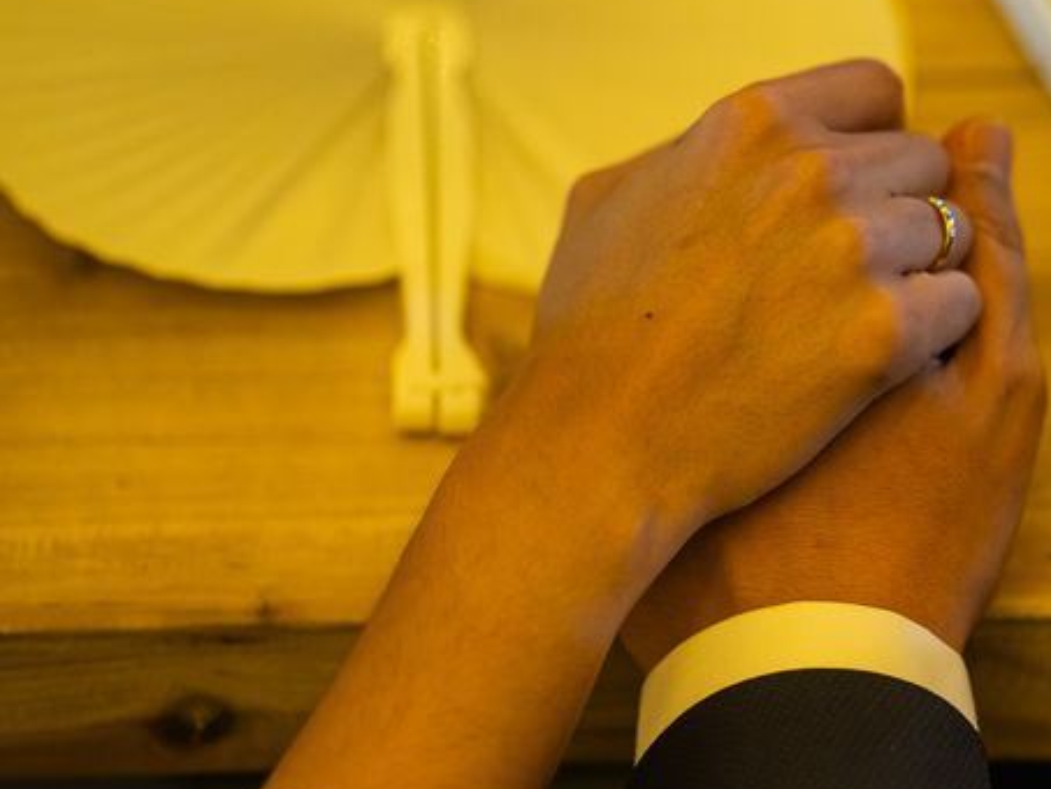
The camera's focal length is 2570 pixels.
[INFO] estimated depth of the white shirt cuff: 58.4 centimeters.
